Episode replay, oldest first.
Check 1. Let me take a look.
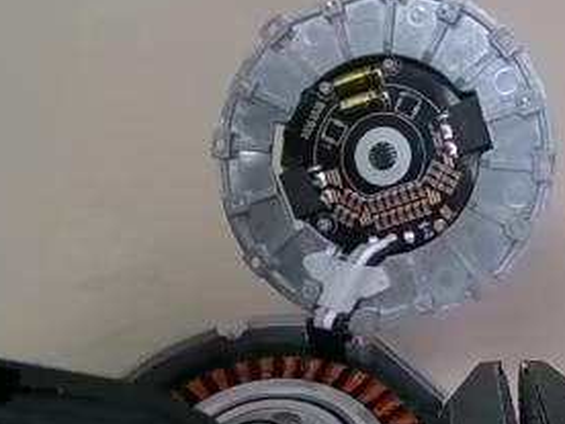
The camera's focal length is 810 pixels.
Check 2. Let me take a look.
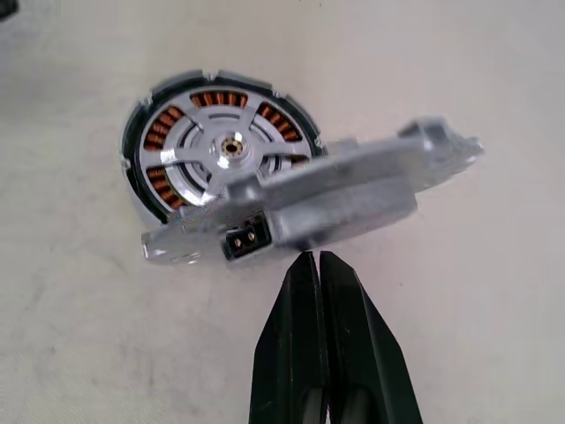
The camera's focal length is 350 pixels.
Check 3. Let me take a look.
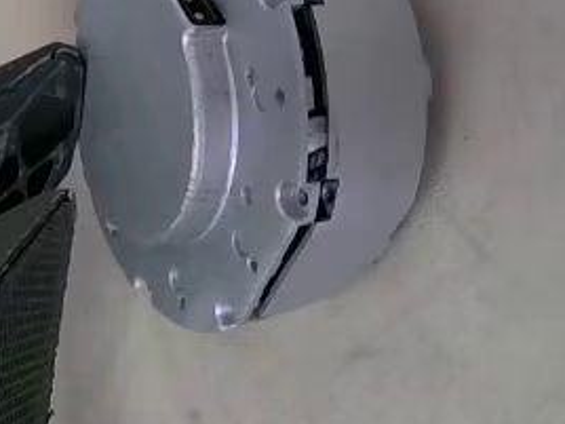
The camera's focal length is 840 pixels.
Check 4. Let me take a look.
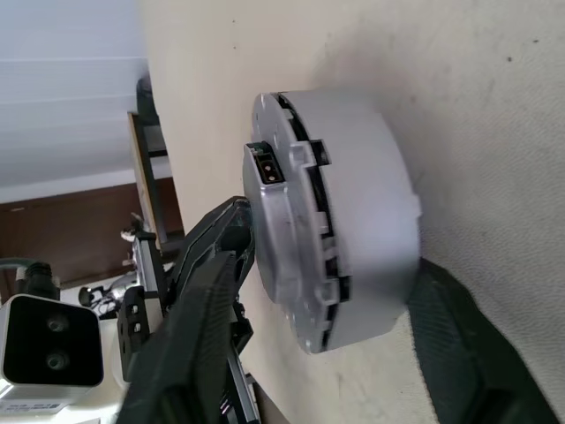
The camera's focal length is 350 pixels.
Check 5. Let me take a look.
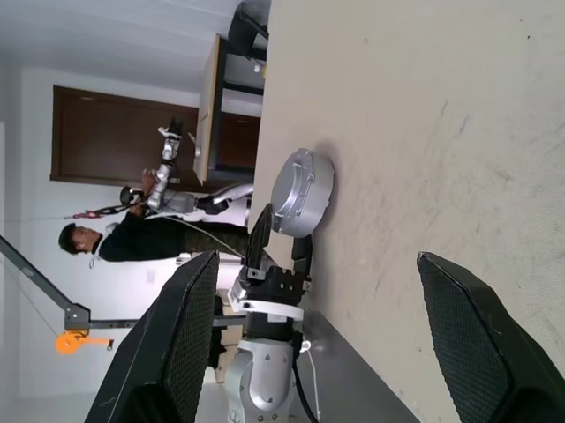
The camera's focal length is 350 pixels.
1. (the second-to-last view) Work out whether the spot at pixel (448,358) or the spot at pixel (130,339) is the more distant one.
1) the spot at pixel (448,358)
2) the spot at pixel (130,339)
2) the spot at pixel (130,339)
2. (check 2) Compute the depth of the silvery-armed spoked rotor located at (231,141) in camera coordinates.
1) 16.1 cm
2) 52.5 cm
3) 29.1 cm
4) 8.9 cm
1) 16.1 cm
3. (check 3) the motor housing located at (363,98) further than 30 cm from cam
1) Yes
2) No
2) No
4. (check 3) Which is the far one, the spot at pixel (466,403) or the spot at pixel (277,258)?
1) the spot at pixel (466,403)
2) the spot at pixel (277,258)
1) the spot at pixel (466,403)
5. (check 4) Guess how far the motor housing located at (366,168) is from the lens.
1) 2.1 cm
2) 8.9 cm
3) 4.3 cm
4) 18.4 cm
2) 8.9 cm
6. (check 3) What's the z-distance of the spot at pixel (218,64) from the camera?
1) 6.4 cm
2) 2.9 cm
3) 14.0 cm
3) 14.0 cm
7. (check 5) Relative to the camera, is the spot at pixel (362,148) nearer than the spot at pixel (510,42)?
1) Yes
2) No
2) No
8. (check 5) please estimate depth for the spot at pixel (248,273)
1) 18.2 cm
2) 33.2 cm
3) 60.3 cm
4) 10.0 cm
2) 33.2 cm
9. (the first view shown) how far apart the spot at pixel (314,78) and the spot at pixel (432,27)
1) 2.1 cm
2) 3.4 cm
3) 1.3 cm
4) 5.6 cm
2) 3.4 cm
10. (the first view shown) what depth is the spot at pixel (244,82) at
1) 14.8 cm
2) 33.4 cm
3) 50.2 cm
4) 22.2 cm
4) 22.2 cm
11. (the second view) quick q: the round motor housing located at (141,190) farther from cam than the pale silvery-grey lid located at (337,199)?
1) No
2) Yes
2) Yes
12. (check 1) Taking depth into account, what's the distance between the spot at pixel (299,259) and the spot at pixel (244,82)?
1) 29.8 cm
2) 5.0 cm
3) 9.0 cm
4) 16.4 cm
2) 5.0 cm
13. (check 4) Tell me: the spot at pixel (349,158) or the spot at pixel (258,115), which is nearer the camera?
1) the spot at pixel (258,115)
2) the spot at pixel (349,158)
2) the spot at pixel (349,158)
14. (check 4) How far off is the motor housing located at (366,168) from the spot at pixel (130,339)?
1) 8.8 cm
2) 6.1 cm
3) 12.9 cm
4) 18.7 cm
3) 12.9 cm
